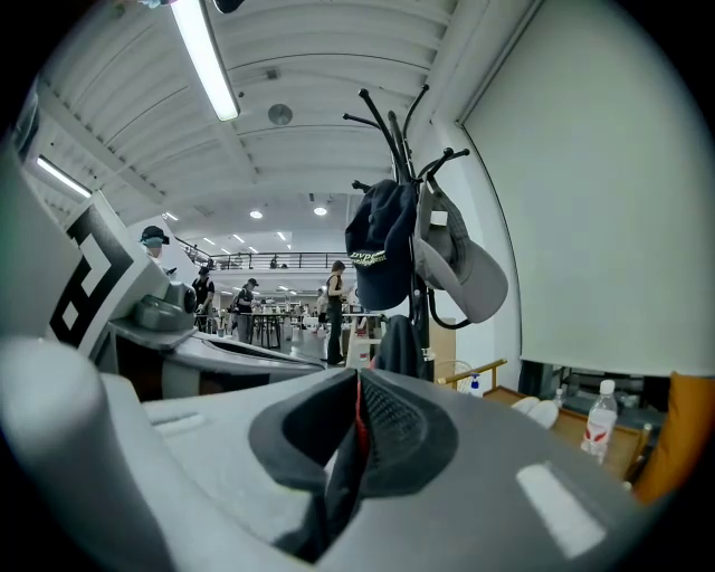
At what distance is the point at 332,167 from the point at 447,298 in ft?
6.812

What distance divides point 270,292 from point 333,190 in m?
2.772

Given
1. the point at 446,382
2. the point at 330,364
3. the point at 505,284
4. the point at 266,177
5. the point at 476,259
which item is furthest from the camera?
the point at 330,364

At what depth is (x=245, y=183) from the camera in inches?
71.44

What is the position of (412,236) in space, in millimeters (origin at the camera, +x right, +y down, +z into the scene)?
(101, -92, 301)

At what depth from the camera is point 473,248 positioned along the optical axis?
0.278m

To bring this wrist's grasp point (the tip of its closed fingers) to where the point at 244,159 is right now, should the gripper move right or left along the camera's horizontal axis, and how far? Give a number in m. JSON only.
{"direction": "left", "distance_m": 1.351}

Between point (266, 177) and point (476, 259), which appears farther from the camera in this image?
point (266, 177)

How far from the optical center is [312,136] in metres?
1.452

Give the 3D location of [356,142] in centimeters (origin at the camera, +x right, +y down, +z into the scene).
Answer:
(-2.1, -162.3, 157.5)

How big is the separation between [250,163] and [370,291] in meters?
2.446

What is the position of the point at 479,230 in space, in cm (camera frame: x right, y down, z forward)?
(67.6, -30.6, 80.0)

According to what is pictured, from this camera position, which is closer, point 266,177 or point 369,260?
point 369,260

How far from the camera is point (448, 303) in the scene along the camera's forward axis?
115.3 cm

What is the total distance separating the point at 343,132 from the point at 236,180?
1559 mm

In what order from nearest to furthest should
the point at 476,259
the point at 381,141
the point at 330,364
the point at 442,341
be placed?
the point at 476,259 → the point at 442,341 → the point at 381,141 → the point at 330,364

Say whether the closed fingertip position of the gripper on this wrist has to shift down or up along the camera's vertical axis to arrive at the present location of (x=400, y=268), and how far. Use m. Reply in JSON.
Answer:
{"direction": "up", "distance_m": 0.084}

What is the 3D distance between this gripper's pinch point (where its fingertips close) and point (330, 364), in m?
2.528

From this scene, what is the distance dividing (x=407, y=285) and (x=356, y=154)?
2149 mm

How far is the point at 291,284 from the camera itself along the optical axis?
3.717 m

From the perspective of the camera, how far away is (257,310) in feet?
10.365

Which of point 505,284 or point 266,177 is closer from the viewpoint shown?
point 505,284

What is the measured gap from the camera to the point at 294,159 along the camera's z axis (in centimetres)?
172.5

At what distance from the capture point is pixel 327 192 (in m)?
2.025

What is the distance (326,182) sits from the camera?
78.38 inches

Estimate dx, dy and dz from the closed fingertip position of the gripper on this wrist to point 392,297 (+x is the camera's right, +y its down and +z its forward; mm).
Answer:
(72, -29, 213)

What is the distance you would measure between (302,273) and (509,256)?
365.8cm
